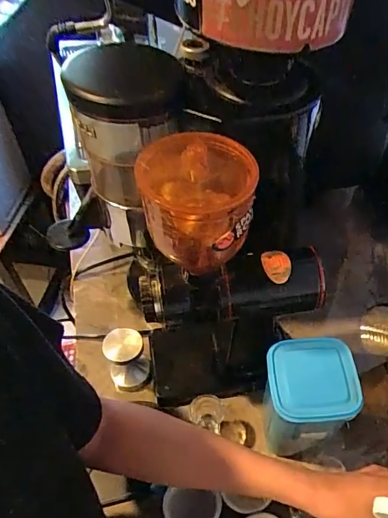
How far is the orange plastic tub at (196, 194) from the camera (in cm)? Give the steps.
Endpoints: (196, 131), (196, 274)
Physical size: about 13.4 cm
Size in the image = 274 - 131 = 143 px
Focal length: about 430 px
Depth = focal length * physical size / size in the image = 430 * 13.4 / 143 = 40.3 cm
